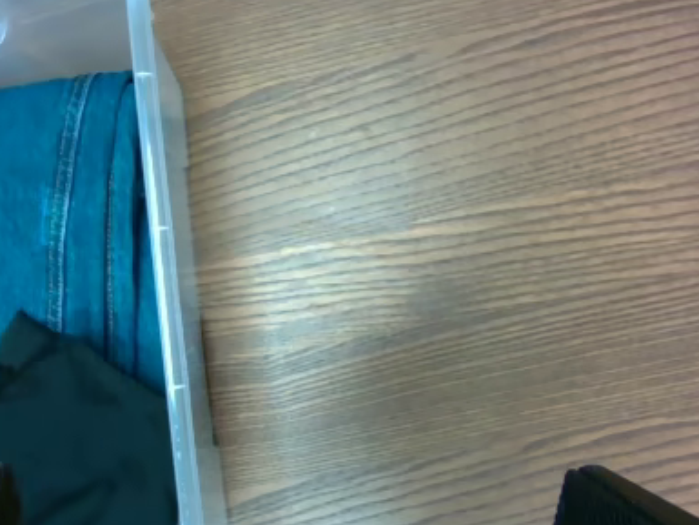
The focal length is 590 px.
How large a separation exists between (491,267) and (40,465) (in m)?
0.311

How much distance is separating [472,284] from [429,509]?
16.1cm

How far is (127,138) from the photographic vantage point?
35.6cm

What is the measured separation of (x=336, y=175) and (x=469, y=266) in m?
0.114

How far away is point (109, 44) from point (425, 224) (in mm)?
241

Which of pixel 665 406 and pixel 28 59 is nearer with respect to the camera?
pixel 28 59

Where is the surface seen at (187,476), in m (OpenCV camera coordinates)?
(-0.081, 0.108, 0.285)

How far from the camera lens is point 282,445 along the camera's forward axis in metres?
0.418

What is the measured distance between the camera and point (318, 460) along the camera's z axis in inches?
16.43

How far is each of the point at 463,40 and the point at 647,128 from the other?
0.140 metres

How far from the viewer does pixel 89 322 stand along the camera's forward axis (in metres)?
0.345

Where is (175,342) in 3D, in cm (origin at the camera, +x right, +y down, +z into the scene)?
(-8.9, 4.1, 29.1)

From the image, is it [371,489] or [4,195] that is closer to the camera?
[4,195]

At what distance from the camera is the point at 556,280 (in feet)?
1.395

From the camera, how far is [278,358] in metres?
0.421

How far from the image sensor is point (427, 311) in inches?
16.68

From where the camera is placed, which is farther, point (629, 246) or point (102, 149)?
point (629, 246)

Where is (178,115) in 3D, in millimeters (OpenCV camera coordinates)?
(-122, -104, 411)

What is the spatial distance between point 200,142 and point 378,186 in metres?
0.135

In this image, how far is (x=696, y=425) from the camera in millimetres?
420

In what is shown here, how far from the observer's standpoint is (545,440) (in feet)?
1.374
